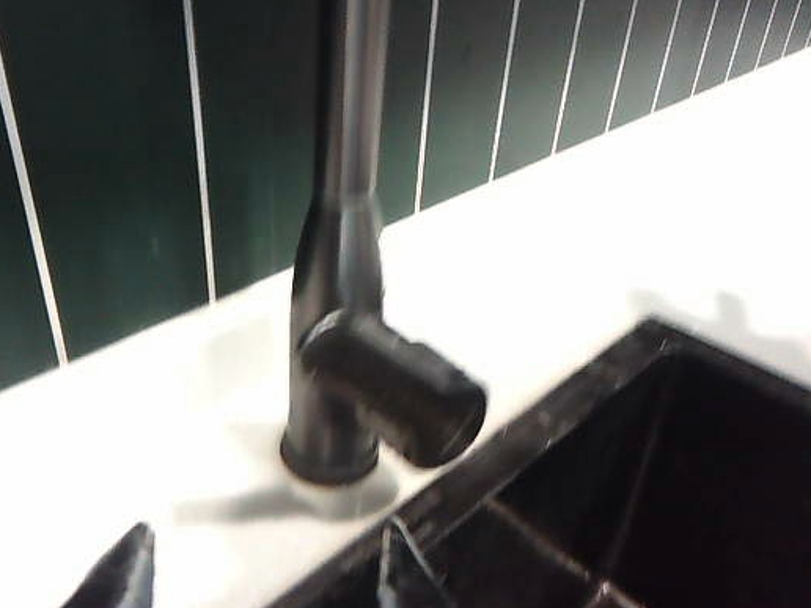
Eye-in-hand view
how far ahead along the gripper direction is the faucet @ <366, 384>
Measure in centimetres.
11.4 centimetres
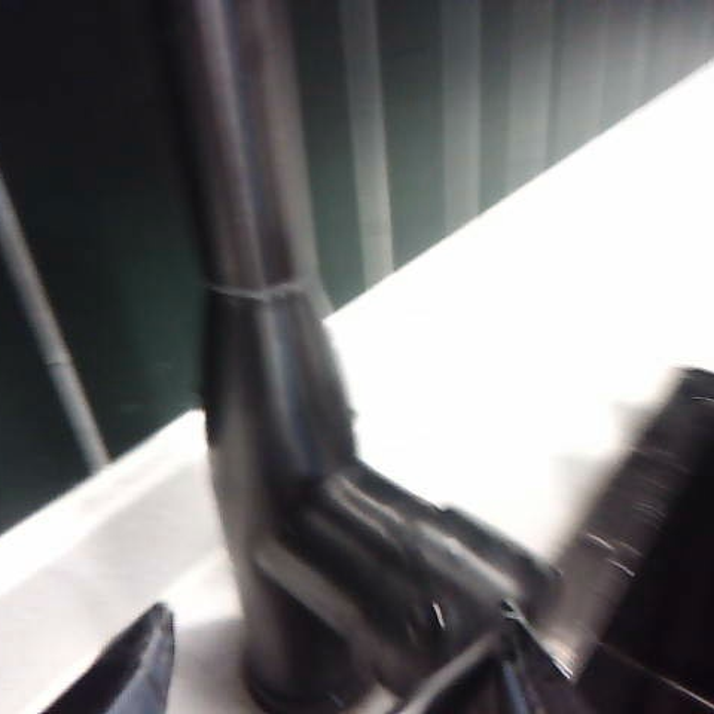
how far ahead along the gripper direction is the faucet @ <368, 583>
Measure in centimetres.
4.8 centimetres
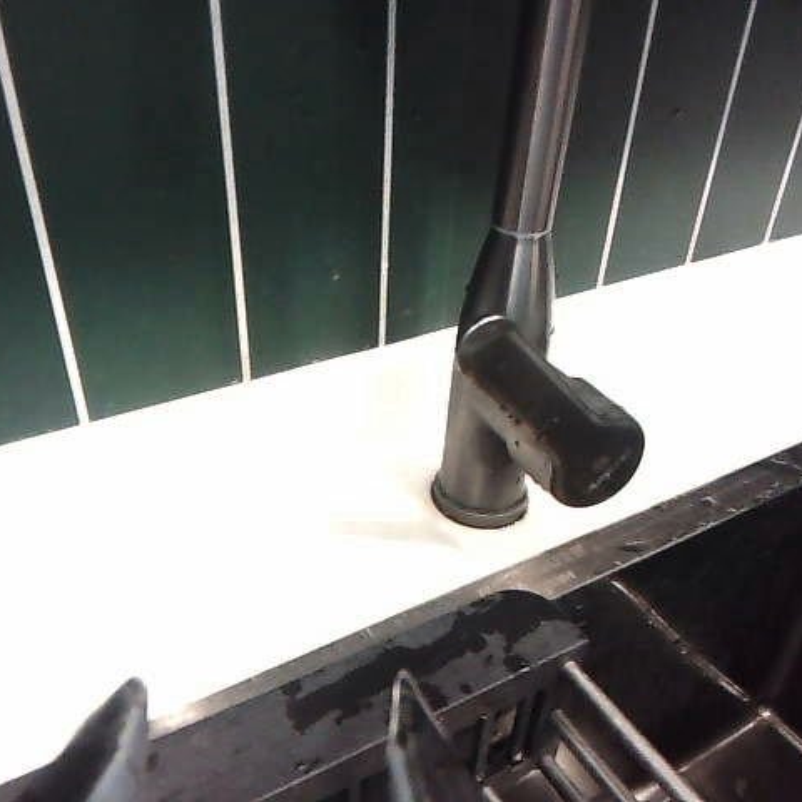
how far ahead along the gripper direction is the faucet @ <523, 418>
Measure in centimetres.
16.2 centimetres
